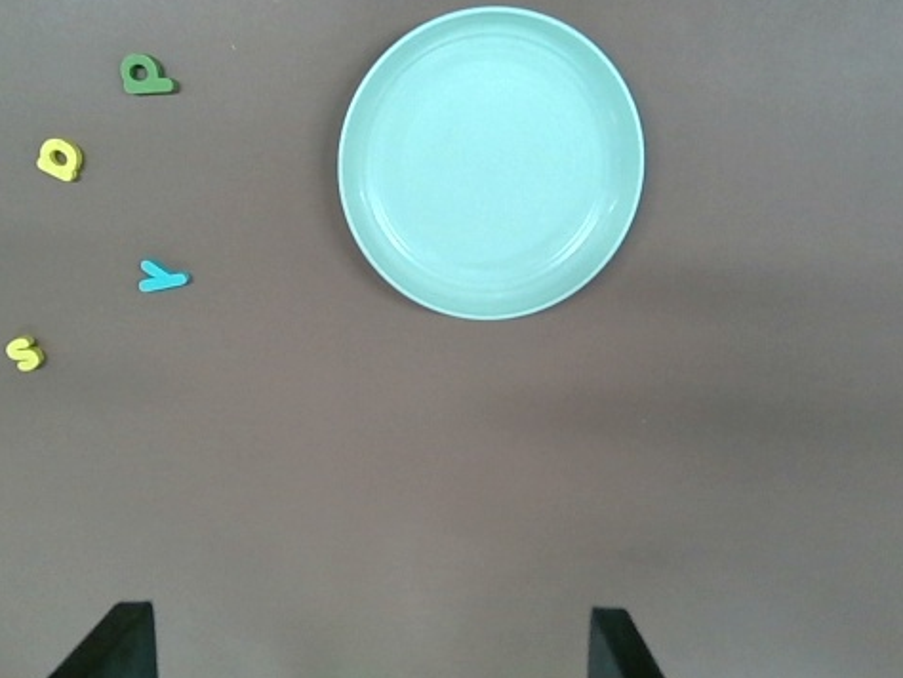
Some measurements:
[request] which direction should the robot hand go, and how much, to face the blue plate at (492, 143) straight on
Answer in cm. Leave out the unit. Count right and down as positive.
[reply] 5.7, -16.2
[request] What's the distance to the blue plate at (492, 143) from the camera position? Answer in cm. Leave out the unit.
[reply] 49.1
